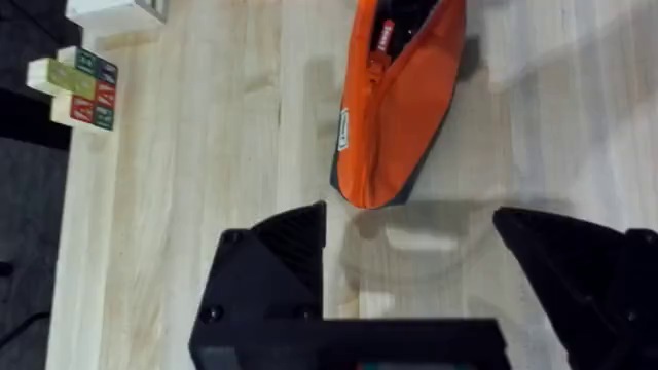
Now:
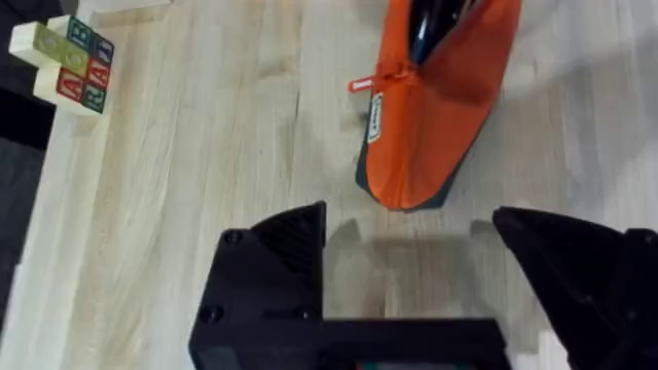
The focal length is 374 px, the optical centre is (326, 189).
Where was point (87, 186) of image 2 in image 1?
[106, 196]
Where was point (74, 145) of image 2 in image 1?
[91, 160]
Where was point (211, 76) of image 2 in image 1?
[203, 92]
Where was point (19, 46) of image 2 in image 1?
[34, 80]
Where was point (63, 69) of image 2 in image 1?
[74, 96]
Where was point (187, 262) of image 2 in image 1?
[194, 259]
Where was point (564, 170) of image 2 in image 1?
[512, 165]
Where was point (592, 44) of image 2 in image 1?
[538, 46]
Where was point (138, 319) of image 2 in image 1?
[157, 309]
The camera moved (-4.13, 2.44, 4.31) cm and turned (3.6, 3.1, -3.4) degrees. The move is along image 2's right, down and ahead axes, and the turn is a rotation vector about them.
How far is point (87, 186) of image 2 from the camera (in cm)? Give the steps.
Match in image 1: (106, 196)
Lens distortion: small
With the camera's turn undone = (106, 196) rotated by (-3.6, -3.1, 3.4) degrees = (77, 206)
Disparity in y = 206 − 186 = 20 px
Pixels from centre = 206 − 189 = 17 px
Depth = (focal length × move down − pixels from centre × move ahead) / disparity = (374 × 2.44 − 17 × 4.31) / 20 = (912.56 − 73.27) / 20 = 839.29 / 20 = 42.0 cm
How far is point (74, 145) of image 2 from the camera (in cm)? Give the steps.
Match in image 1: (91, 160)
Lens distortion: small
With the camera's turn undone = (91, 160) rotated by (-3.6, -3.1, 3.4) degrees = (64, 168)
Disparity in y = 168 − 145 = 23 px
Pixels from centre = 168 − 189 = -21 px
Depth = (focal length × move down − pixels from centre × move ahead) / disparity = (374 × 2.44 − (-21) × 4.31) / 23 = (912.56 − (-90.51)) / 23 = 1003.07 / 23 = 43.6 cm
